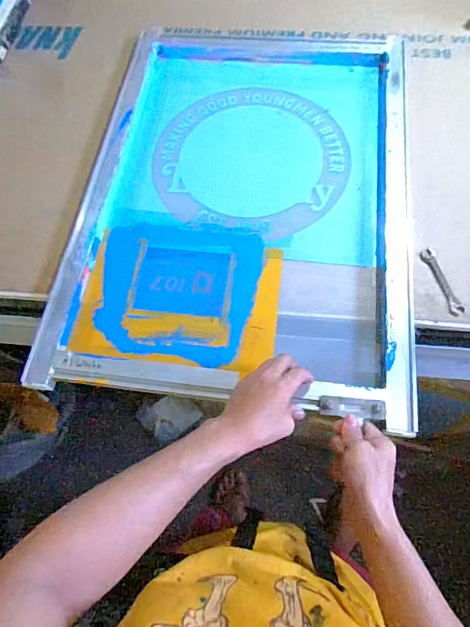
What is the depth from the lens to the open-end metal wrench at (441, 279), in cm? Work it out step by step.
Opposite edges: (423, 249), (459, 315)
Actual span parallel to the image plane ≈ 11.6 cm
Span in pixels = √((459 - 423)² + (315 - 249)²) = 75 px
Focal length ≈ 410 px
Distance from the camera = focal length × actual span / span in pixels = 410 × 11.6 / 75 = 63.4 cm
